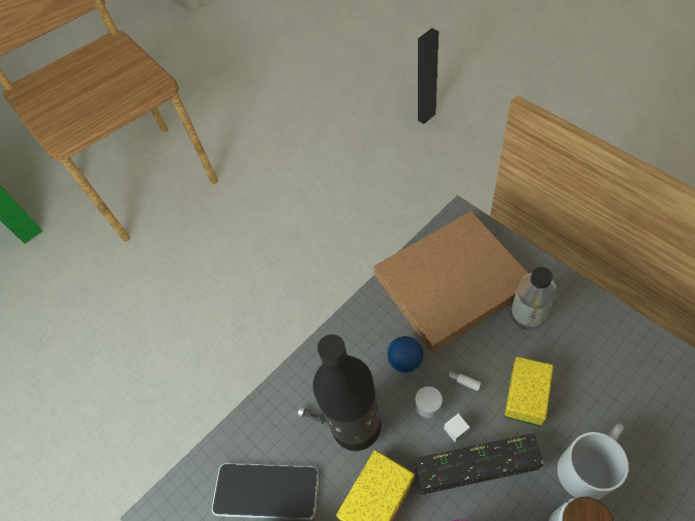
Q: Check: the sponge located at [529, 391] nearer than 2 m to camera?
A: Yep
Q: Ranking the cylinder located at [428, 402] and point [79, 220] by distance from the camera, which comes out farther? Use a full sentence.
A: Comparing the cylinder located at [428, 402] with point [79, 220], the object at greater depth is point [79, 220].
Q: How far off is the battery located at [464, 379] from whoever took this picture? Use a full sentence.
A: By my estimate, the battery located at [464, 379] is 0.87 m from the camera.
